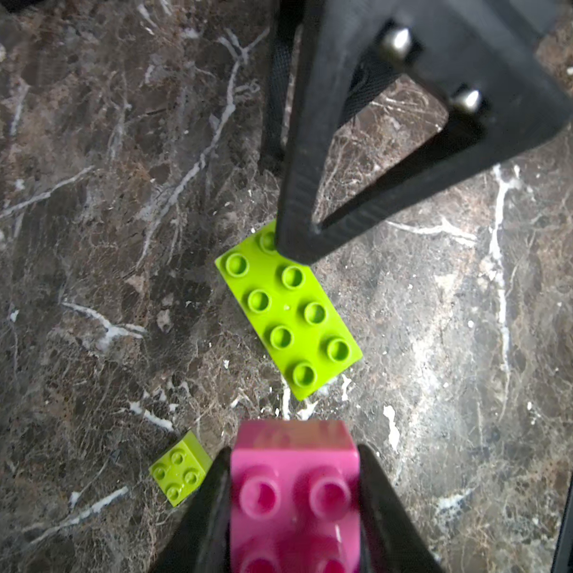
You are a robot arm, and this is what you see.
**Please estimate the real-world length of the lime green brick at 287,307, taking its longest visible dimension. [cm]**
In real life, the lime green brick at 287,307 is about 6 cm long.

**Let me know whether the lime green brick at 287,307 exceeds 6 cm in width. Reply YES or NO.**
NO

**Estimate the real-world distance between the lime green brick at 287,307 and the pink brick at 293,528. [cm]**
Measured point to point, the lime green brick at 287,307 and the pink brick at 293,528 are 7 cm apart.

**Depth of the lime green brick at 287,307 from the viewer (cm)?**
Looking through the camera, the lime green brick at 287,307 is about 13 cm away.

